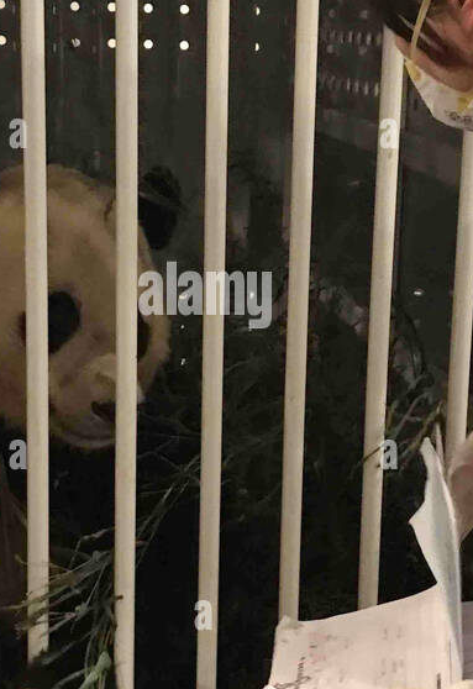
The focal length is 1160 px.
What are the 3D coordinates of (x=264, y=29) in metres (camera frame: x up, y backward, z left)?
(0.34, -1.24, -0.03)

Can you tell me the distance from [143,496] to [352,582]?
0.27m

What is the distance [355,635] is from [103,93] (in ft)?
2.01

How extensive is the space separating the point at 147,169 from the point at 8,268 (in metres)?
0.19

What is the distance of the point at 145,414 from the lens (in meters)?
1.32

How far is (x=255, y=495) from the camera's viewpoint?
1.35 meters

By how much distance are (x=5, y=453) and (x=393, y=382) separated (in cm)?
45

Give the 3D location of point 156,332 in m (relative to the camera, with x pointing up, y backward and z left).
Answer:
(0.01, -1.31, 0.09)

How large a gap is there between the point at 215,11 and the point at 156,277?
0.29 meters

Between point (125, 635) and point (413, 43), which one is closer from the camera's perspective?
point (413, 43)

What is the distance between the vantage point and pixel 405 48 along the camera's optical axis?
912 millimetres

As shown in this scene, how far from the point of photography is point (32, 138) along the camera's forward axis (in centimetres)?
113

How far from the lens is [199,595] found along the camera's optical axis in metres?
1.25

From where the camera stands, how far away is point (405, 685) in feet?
2.95

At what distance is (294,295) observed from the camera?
1.21 meters

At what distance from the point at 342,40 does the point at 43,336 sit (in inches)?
17.6

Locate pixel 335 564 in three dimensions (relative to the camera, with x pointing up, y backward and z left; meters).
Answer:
(-0.26, -1.36, -0.12)

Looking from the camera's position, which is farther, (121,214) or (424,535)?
(121,214)

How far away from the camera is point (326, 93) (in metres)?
1.28

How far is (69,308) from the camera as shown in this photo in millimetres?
1288

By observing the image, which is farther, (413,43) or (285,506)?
(285,506)

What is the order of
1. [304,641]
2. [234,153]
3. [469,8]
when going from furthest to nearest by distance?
[234,153] > [304,641] > [469,8]

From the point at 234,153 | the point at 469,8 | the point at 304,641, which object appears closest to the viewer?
the point at 469,8
